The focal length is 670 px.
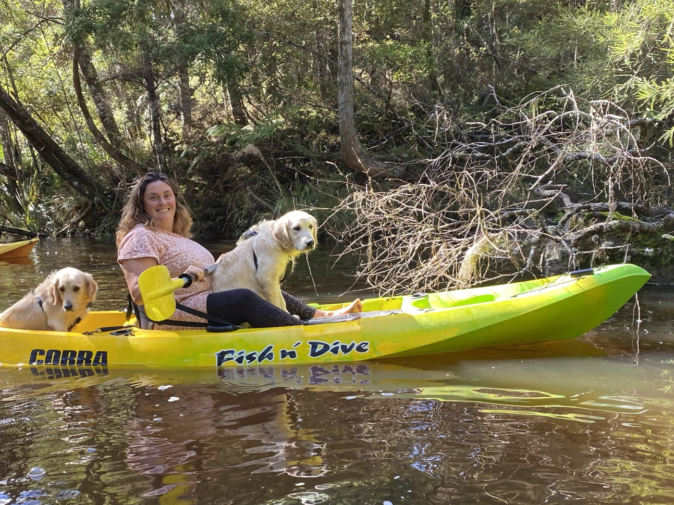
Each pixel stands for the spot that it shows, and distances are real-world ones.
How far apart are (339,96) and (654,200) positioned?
6068 mm

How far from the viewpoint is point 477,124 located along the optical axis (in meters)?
8.69

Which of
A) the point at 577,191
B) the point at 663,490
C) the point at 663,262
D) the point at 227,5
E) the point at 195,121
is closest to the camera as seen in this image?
the point at 663,490

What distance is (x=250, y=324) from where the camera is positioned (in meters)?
5.28

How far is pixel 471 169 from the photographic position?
30.3 ft

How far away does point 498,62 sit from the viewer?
14.5 m

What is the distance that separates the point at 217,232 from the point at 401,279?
9302 mm

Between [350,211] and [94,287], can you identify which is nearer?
[94,287]

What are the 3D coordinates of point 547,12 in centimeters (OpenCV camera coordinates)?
(464, -529, 1556)

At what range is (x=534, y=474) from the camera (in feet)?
10.2

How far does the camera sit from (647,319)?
6.78 metres

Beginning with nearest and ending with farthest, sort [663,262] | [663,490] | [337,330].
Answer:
[663,490], [337,330], [663,262]

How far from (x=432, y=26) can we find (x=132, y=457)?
531 inches

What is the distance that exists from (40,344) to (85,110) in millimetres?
12124

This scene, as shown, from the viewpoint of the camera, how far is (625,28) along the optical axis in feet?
32.2

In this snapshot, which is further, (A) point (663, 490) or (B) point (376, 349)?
(B) point (376, 349)

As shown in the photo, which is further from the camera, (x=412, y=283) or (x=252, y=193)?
(x=252, y=193)

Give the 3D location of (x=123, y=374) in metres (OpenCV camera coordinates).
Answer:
(-1.66, 0.95, 5.06)

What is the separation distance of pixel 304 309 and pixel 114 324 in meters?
1.84

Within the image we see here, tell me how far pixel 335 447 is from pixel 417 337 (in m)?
1.86

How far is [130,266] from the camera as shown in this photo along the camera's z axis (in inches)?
193

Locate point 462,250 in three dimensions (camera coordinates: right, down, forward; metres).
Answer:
(1.27, -0.01, 6.93)

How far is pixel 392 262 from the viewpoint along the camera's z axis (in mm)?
8922
